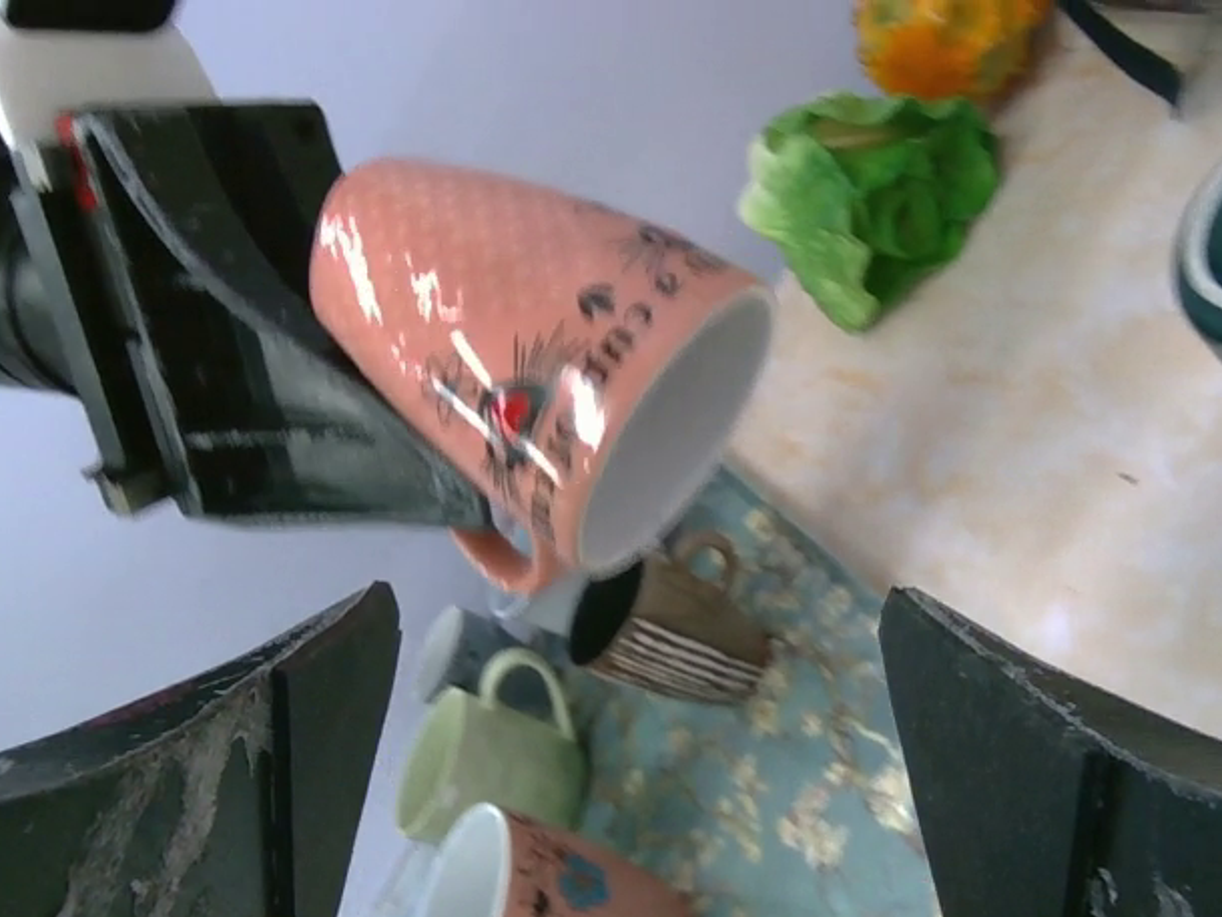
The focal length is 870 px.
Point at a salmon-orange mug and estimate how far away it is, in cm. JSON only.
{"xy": [554, 336], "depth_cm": 15.5}
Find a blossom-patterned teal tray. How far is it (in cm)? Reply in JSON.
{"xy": [749, 793], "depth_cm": 39.8}
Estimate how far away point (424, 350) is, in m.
0.170
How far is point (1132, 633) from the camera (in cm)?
28.6
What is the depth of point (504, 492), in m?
0.169
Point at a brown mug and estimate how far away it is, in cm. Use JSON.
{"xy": [667, 637], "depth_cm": 38.8}
